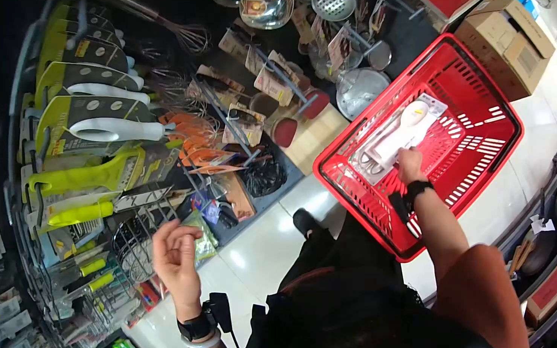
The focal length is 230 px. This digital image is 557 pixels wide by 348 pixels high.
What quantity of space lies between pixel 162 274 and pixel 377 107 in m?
0.491

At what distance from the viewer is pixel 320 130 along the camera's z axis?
3.158ft

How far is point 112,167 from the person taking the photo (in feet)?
0.791

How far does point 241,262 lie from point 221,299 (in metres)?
3.943

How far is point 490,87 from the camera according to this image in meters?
0.337

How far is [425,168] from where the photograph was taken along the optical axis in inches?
24.54

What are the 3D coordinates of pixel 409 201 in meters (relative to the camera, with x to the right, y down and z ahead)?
(0.262, 0.056, 0.413)

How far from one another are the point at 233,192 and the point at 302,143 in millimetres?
434

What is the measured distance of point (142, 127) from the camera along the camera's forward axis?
0.203m

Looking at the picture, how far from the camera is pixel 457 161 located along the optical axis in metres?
0.510

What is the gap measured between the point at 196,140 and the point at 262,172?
1.845 ft

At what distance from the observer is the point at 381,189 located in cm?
66.5

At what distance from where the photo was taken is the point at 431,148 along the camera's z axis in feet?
2.025

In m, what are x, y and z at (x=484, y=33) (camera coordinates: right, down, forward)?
(0.397, -0.285, 0.253)

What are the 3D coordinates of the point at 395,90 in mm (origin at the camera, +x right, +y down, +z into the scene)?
(243, -180, 423)

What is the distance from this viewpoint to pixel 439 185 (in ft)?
1.732
